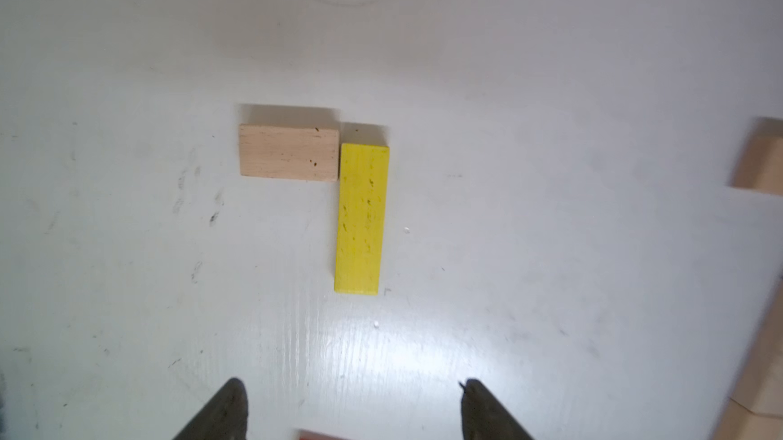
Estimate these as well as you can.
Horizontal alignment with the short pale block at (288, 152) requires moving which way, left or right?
left

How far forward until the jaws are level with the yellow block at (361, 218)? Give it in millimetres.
roughly 105 millimetres

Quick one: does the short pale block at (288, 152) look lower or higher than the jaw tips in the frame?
higher

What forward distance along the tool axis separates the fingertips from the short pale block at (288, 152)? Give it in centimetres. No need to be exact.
roughly 11 centimetres

